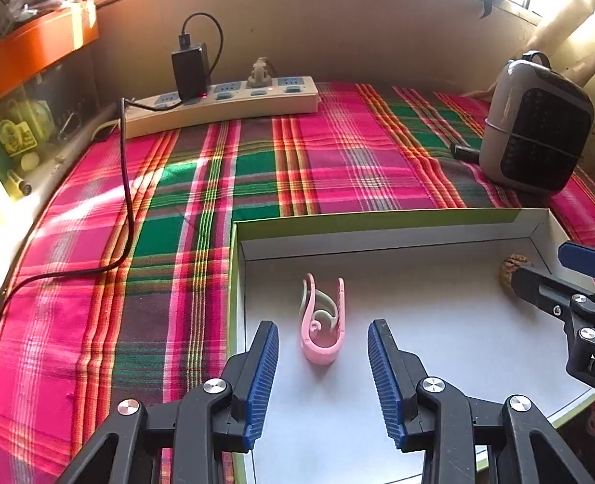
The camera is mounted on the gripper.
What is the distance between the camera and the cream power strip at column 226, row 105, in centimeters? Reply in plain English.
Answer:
Estimated at 31.4 cm.
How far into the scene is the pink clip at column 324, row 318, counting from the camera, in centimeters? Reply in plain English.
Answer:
Roughly 14.9 cm from the viewpoint.
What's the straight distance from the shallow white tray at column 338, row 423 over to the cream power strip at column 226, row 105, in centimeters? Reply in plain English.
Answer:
My estimate is 32.7 cm.
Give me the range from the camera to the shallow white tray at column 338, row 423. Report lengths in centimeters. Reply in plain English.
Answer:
Somewhere near 12.4 cm.
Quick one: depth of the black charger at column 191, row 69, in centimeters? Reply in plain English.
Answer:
29.2 cm or so.
